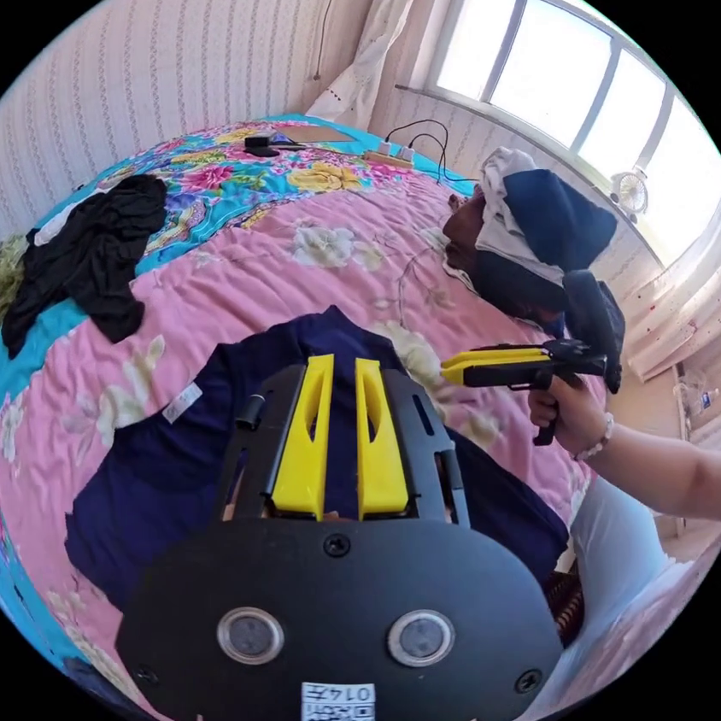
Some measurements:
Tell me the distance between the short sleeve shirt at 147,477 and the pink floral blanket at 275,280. About 12.9 in.
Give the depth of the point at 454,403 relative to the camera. The depth is 12.8 in.
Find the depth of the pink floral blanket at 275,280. Close to 13.7 in.
